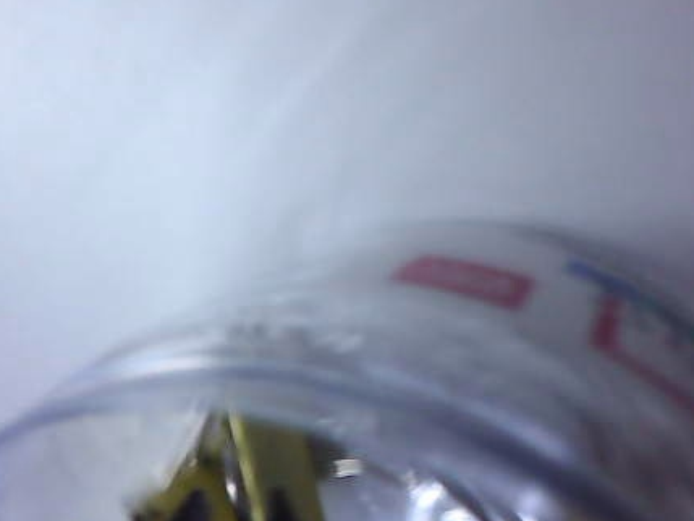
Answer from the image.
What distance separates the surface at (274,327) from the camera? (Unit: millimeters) Looks like 121 millimeters.
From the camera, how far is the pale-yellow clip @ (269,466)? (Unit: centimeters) It's about 11.6 centimeters away.
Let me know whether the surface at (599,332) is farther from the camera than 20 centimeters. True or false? False
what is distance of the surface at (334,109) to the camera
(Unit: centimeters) Its depth is about 11.6 centimeters.
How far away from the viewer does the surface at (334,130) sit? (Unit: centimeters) That's 11.7 centimeters.
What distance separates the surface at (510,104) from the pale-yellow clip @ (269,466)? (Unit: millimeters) Somewhere around 66 millimeters.
